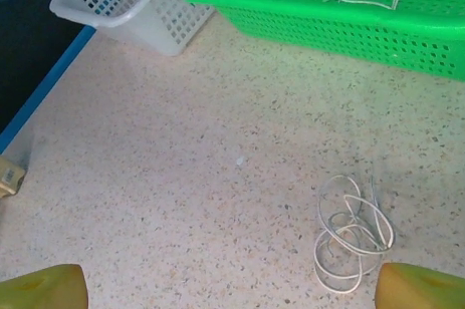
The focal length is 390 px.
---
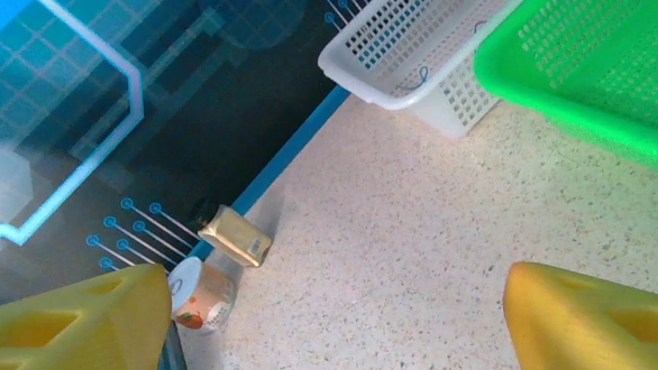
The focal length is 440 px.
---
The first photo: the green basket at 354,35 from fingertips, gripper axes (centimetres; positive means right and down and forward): [+10.1, -0.7, +25.0]
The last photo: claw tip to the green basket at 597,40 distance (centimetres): 42.6
